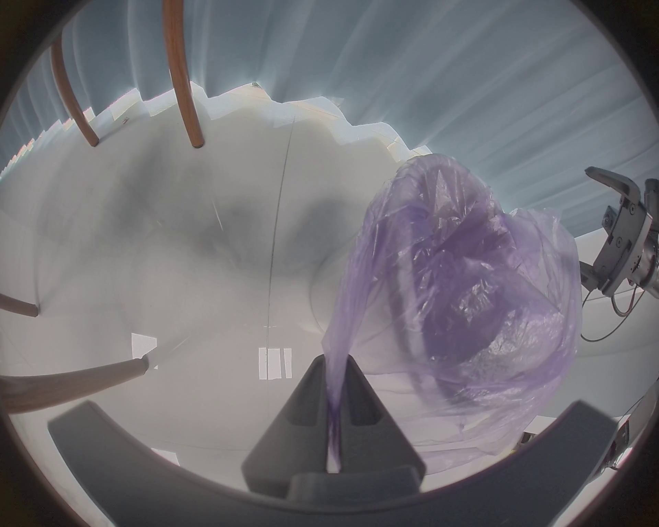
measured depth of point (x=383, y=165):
444 mm
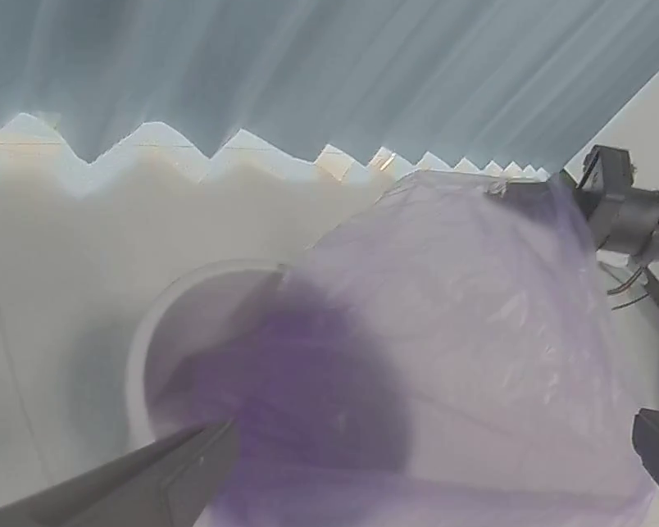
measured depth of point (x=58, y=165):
579 mm
